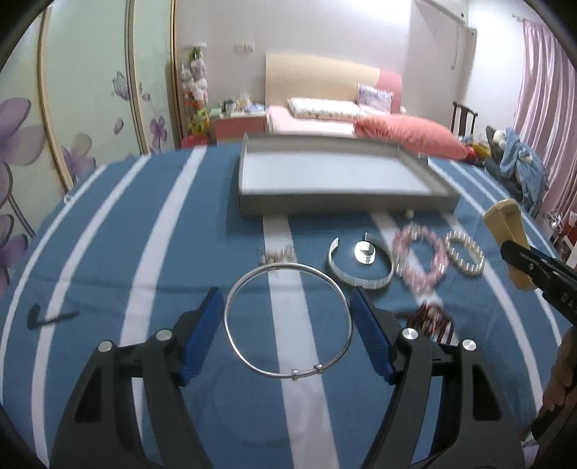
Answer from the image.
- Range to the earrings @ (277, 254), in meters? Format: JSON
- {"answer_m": 0.210}
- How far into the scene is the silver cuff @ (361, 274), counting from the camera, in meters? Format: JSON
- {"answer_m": 0.196}
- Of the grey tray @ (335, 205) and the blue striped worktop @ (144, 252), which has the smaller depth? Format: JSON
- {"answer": "blue striped worktop"}
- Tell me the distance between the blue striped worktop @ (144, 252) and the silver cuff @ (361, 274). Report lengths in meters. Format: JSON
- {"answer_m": 0.221}
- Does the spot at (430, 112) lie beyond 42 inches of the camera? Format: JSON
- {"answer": true}
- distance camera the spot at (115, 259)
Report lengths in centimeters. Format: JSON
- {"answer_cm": 18.8}
